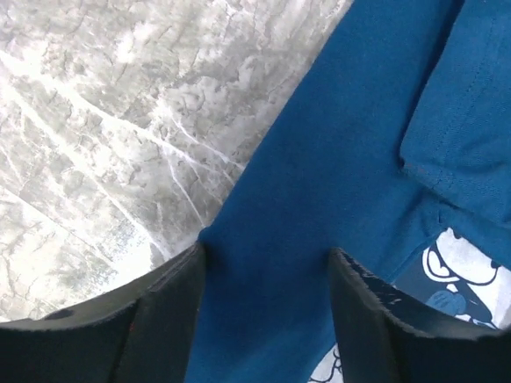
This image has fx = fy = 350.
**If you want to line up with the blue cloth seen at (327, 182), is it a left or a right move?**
right

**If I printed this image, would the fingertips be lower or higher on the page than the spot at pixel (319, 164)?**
lower

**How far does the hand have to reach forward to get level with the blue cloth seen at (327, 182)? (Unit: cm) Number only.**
2.7

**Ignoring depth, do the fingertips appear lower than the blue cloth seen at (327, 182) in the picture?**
yes

